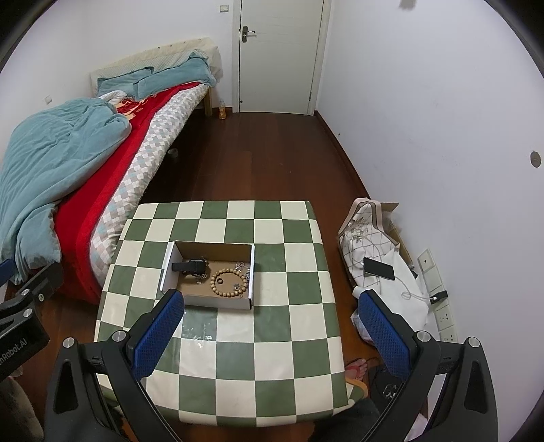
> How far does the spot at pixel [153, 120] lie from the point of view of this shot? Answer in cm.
90 centimetres
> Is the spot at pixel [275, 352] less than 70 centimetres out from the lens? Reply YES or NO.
YES
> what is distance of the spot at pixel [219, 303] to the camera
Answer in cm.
38 centimetres
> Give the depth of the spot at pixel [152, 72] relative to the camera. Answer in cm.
140 centimetres
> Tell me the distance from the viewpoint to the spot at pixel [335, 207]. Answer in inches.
49 inches
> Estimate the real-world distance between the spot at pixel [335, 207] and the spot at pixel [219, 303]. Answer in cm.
103 centimetres
